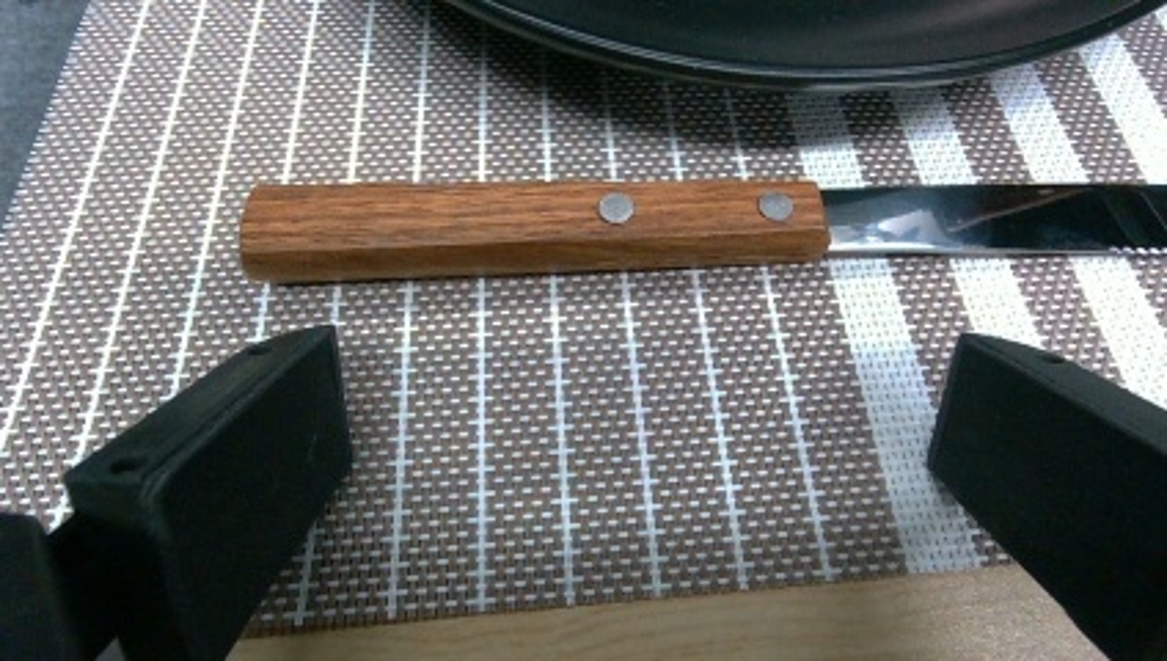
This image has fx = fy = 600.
Q: The wooden handle would vanish from the frame earliest under a pan in which direction, left or right?
A: Right.
Q: If the gripper is at the image centre, which way, right or left, must it move in the image to get away from the wooden handle?
A: Right.
